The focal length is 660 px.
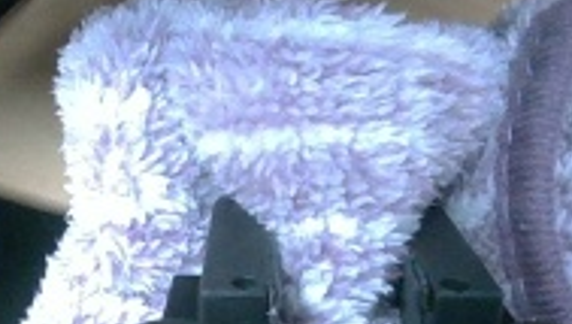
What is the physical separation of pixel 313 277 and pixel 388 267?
10 millimetres

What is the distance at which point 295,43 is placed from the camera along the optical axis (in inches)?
4.42

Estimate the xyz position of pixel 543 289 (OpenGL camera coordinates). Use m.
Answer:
(0.038, -0.019, -0.098)

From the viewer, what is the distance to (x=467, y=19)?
19.1 centimetres

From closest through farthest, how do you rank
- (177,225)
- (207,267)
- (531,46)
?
(207,267) < (177,225) < (531,46)

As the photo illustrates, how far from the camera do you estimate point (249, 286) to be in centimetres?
7.9

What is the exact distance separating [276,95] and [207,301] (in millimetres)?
41

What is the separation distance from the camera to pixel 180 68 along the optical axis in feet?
0.38

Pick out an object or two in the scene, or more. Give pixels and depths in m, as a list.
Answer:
- fluffy towel [343,155]: 0.097 m

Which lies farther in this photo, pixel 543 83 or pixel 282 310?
pixel 543 83

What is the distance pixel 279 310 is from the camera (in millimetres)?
85

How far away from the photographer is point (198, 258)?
0.10 m

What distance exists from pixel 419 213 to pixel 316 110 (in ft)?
0.07

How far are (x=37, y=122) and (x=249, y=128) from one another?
0.10 meters

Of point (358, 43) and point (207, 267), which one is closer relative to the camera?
point (207, 267)

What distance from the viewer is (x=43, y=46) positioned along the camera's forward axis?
0.21 meters

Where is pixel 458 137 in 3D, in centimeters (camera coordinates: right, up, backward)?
(2.6, 0.3, -10.2)

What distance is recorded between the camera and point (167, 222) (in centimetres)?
10.3
